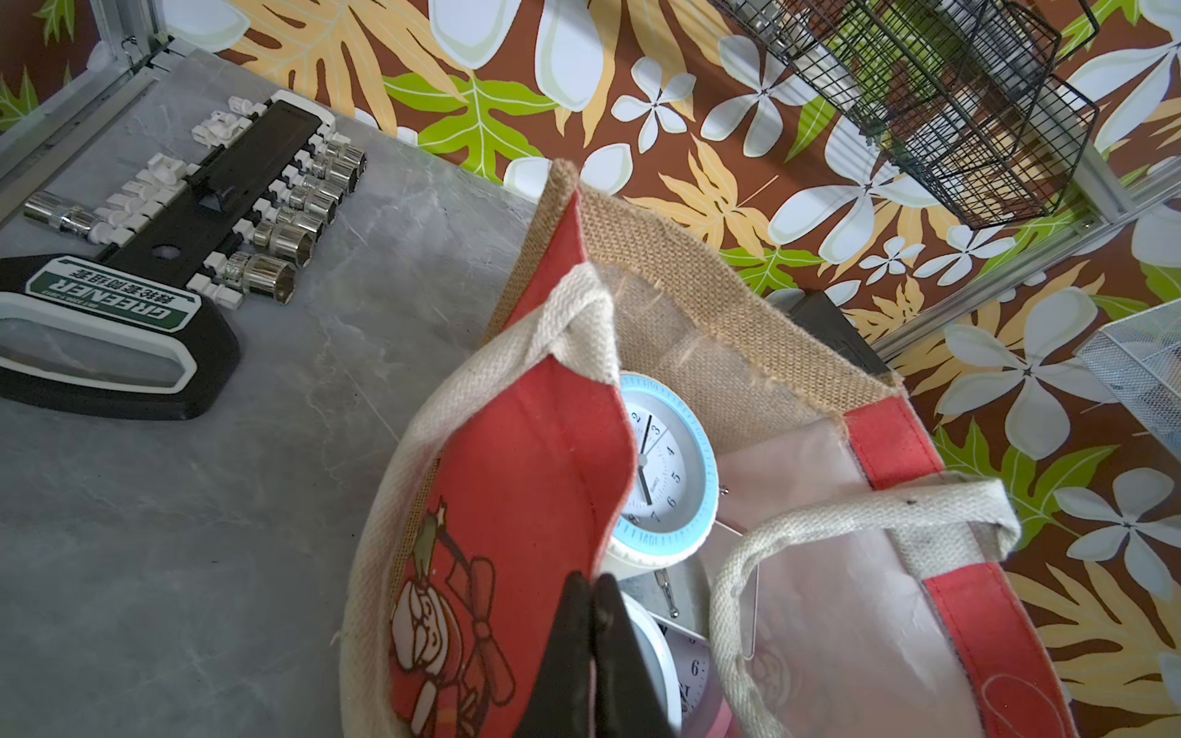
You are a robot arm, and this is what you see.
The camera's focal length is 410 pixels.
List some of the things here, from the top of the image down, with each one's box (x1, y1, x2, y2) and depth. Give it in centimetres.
- black wire basket: [711, 0, 1098, 229]; 49.4 cm
- socket wrench set: [0, 90, 367, 419]; 28.3 cm
- white round clock: [603, 373, 719, 579]; 18.5 cm

